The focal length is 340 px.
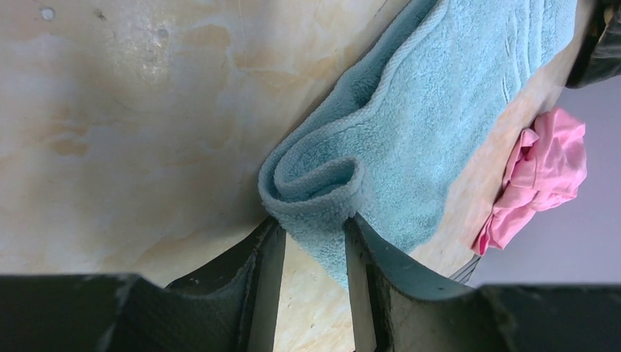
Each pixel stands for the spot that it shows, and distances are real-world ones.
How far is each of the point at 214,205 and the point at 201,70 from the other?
4.9 centimetres

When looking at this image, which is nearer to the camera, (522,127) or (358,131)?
(358,131)

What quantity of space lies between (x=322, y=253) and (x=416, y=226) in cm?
11.0

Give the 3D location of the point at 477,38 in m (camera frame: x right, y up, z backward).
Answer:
(0.094, 0.077, -0.186)

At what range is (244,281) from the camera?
2.97 inches

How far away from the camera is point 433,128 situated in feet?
0.64

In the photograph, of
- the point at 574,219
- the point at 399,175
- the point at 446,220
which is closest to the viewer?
the point at 399,175

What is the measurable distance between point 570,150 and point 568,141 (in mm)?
14

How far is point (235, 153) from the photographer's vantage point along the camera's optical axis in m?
0.12

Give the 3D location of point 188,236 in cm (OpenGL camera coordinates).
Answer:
(-4.4, -2.2, -12.0)

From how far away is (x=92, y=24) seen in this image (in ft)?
0.24

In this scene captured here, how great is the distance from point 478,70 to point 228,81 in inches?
6.55

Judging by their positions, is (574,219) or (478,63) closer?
(478,63)

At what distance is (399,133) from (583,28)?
0.49 m

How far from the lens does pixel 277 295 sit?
0.13 metres

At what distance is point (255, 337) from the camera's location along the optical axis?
0.08 meters

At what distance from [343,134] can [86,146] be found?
91 mm

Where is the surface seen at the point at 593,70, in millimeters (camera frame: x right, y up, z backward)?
(450, 168, -522)

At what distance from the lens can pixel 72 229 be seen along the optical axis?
0.09 metres

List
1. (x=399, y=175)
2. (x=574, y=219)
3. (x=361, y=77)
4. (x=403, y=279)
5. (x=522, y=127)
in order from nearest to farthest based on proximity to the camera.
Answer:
(x=403, y=279) → (x=361, y=77) → (x=399, y=175) → (x=522, y=127) → (x=574, y=219)

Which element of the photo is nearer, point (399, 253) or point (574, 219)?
point (399, 253)

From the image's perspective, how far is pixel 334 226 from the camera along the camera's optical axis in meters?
0.15

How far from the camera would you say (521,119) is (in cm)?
44.0
